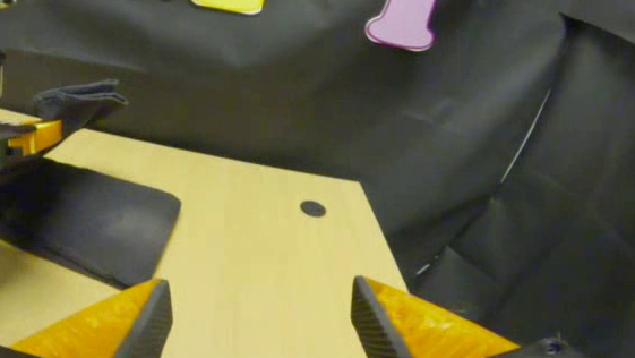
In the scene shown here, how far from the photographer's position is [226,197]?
2.201 ft

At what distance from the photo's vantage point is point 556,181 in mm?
765

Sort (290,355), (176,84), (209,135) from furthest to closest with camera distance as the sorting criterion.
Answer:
1. (209,135)
2. (176,84)
3. (290,355)

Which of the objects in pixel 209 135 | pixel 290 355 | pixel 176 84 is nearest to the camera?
pixel 290 355

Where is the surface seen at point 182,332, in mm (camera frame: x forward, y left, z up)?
(383, 153, -218)

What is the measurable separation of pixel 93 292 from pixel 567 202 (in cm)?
96.9

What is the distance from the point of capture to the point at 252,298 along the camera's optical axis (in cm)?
47.4

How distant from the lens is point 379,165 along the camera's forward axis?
877 millimetres

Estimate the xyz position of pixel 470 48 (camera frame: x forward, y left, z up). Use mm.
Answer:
(721, -360, 320)

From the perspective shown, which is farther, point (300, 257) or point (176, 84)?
point (176, 84)

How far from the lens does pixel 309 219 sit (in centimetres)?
69.3

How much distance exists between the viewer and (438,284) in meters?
1.021

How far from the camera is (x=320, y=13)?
2.069ft

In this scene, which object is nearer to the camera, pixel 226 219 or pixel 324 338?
pixel 324 338

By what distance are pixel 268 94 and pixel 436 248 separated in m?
0.706

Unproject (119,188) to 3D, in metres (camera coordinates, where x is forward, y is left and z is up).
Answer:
(0.551, 0.335, -0.026)

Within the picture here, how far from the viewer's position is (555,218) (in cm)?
75.6

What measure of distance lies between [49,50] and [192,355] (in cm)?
71.8

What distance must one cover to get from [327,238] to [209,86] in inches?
16.21

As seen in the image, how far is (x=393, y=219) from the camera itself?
0.957 m

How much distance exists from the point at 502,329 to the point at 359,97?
791 mm

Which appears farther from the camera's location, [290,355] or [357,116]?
[357,116]

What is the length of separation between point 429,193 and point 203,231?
23.63 inches
